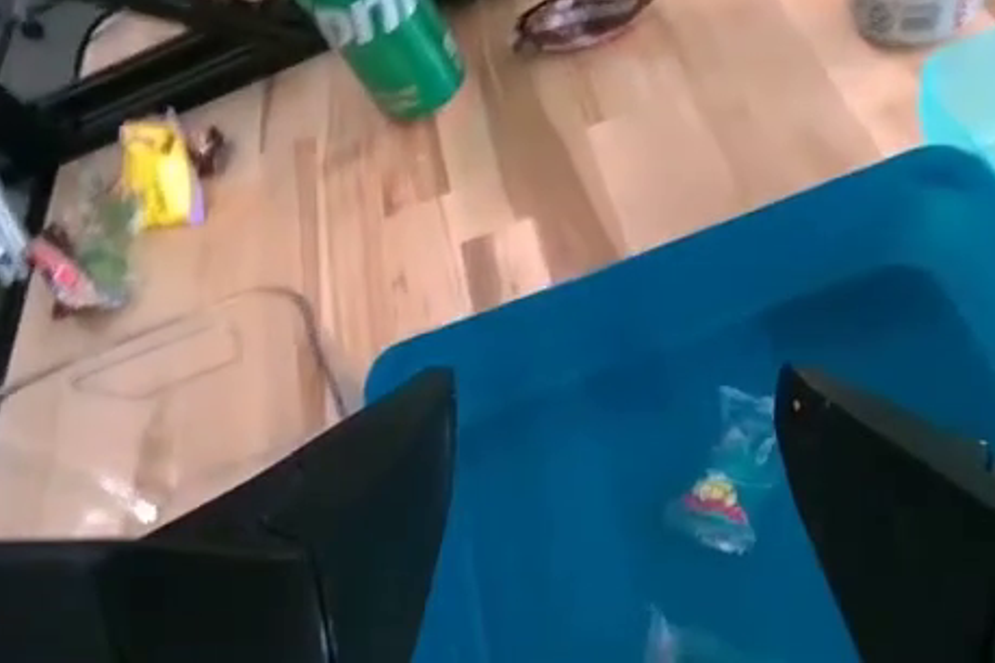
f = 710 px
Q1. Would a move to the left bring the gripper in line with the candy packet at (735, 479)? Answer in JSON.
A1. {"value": false}

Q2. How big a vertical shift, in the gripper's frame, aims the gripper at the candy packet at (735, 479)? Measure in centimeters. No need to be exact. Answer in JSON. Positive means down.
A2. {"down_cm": 13}

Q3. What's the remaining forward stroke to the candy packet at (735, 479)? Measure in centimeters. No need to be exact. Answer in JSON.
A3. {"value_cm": 14}

